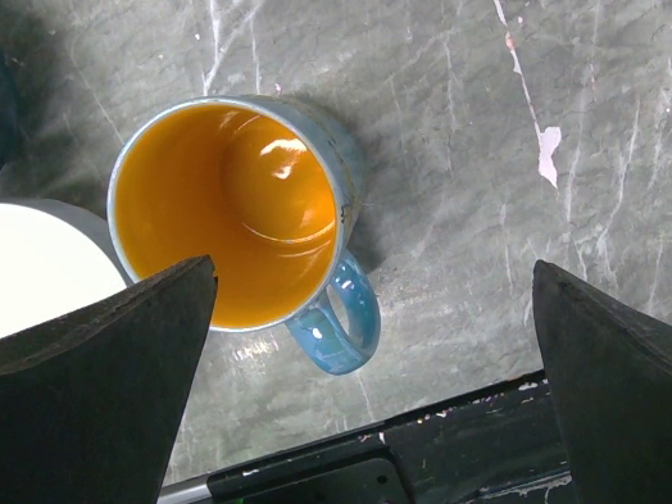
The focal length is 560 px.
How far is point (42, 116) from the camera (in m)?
0.304
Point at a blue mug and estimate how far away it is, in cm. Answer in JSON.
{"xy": [185, 214], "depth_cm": 24.6}
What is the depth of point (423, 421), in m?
0.335
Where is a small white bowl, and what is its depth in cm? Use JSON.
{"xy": [8, 263], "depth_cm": 26.2}
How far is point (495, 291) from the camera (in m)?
0.320
